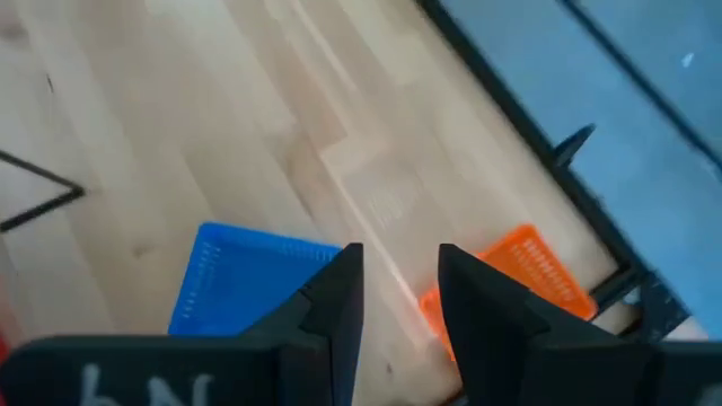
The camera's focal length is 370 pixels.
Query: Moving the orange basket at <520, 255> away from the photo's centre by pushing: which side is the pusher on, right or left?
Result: left
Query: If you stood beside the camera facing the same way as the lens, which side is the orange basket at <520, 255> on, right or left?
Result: right
